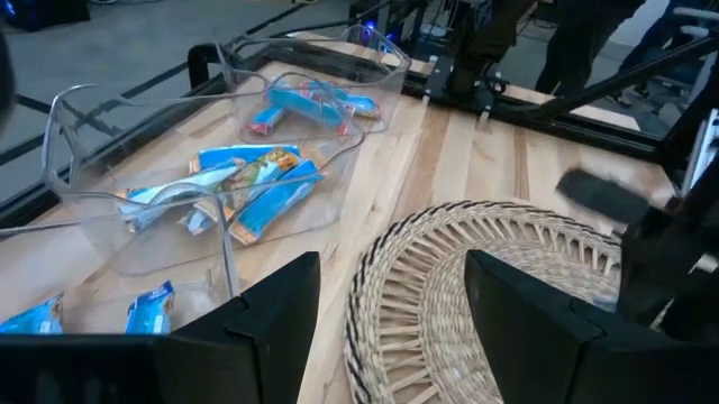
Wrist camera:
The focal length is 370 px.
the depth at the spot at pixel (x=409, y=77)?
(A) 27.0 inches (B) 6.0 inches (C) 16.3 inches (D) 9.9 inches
A
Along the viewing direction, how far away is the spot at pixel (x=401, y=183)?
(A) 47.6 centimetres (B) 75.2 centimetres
A
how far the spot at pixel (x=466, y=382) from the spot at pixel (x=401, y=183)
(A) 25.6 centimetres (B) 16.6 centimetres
A
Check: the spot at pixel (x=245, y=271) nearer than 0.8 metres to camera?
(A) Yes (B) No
A
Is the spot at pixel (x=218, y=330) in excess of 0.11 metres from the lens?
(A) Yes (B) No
B
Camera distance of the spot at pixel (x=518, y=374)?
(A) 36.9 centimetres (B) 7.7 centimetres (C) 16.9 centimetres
B
